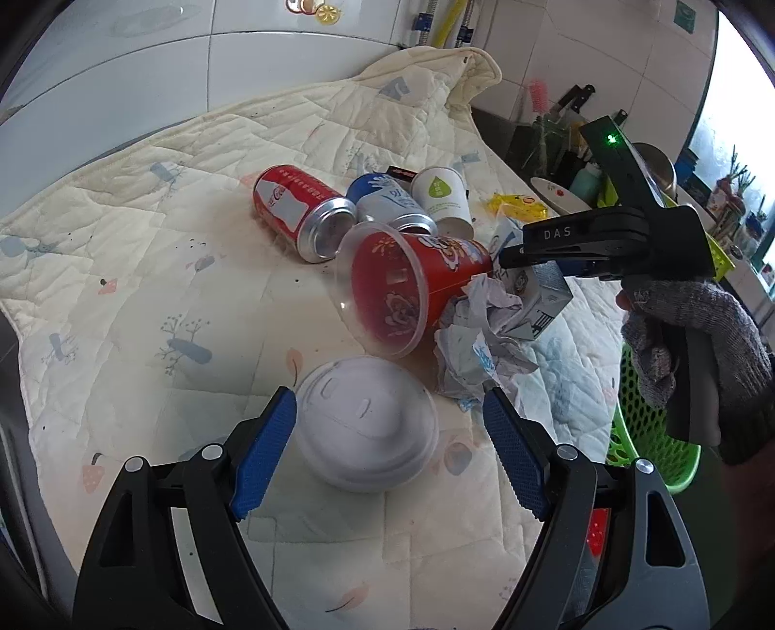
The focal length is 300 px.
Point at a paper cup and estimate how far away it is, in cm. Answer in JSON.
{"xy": [429, 270], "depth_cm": 17.8}
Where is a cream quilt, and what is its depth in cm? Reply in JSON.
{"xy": [160, 313], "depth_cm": 19.5}
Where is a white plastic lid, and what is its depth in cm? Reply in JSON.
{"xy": [367, 425], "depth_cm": 16.3}
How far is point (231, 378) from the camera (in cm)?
18.0
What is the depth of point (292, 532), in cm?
12.6
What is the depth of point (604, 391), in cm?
23.5
